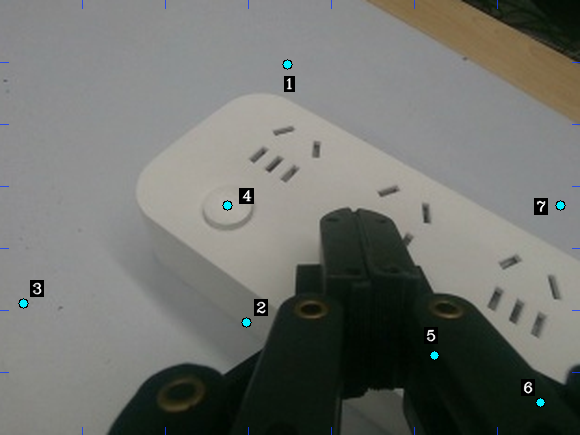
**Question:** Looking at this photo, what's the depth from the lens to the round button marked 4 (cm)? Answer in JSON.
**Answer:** {"estimate_cm": 11.8}

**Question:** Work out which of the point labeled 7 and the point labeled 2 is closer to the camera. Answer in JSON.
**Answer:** {"estimate": "point labeled 2"}

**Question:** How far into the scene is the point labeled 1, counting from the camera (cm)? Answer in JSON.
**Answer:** {"estimate_cm": 21.2}

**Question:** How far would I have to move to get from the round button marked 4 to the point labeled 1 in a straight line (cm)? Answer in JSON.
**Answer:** {"estimate_cm": 12.3}

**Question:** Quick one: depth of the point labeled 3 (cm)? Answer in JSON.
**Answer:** {"estimate_cm": 13.3}

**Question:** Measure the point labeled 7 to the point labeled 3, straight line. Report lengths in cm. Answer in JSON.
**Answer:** {"estimate_cm": 21.2}

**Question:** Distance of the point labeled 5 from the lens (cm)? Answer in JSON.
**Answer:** {"estimate_cm": 6.0}

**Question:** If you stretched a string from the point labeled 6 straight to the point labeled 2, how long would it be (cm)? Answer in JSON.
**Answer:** {"estimate_cm": 9.0}

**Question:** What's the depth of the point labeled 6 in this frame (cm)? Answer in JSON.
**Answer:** {"estimate_cm": 4.9}

